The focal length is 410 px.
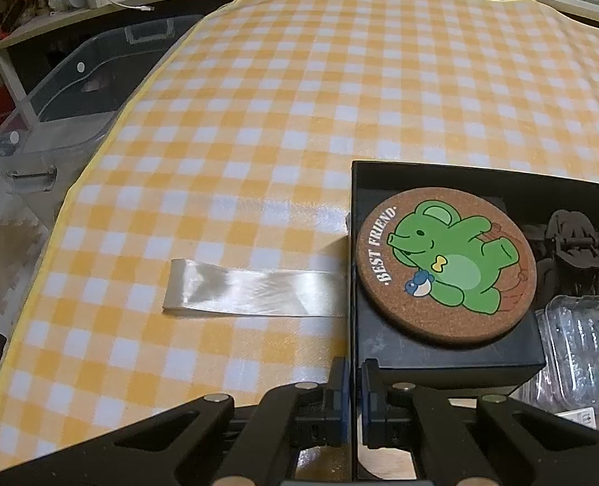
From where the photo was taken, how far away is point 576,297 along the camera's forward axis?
0.212 metres

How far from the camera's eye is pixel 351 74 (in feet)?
1.280

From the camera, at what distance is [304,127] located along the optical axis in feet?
1.133

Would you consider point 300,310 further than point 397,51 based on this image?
No

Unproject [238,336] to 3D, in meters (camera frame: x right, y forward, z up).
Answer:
(-0.038, 0.243, -0.056)

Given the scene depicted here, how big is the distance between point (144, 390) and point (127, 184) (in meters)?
0.169

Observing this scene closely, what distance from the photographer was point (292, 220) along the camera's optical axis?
0.290 meters

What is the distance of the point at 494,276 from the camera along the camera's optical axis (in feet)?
0.628

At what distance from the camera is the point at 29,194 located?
46.0 centimetres

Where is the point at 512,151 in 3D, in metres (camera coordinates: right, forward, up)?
(0.185, 0.323, 0.084)

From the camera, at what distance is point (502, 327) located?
17.4 cm

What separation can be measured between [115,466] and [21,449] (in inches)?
8.65

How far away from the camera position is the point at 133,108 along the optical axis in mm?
375

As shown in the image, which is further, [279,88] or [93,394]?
[279,88]

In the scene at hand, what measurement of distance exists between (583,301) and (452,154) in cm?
16.5

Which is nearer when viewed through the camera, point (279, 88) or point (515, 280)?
point (515, 280)

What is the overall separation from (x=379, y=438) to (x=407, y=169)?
17.4 centimetres

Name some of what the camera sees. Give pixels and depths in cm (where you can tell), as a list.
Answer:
- clear plastic blister pack (598, 352)
- satin ribbon (252, 291): 25.8 cm
- green bear (448, 264): 19.8 cm
- smaller black box (445, 355): 17.6 cm
- clear storage bin (75, 100)
